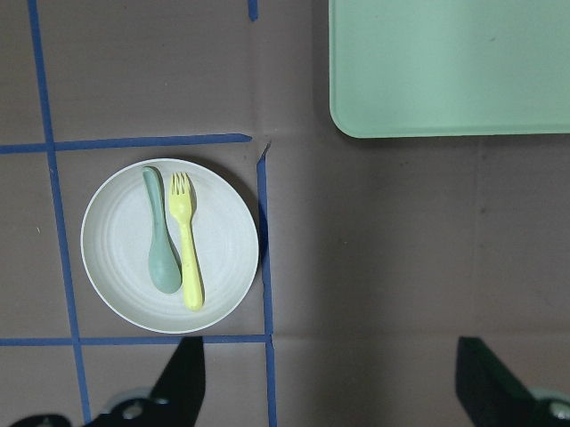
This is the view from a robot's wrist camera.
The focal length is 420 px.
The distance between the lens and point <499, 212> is 46.3 centimeters.
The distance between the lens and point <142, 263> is 49.2 centimeters.
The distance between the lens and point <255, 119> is 45.5 centimeters.
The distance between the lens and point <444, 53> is 43.2 centimeters.
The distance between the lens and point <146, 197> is 47.6 centimeters.
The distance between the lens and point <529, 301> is 48.2 centimeters.
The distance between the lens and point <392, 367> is 50.4 centimeters.
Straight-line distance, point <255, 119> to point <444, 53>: 21.0 centimeters.
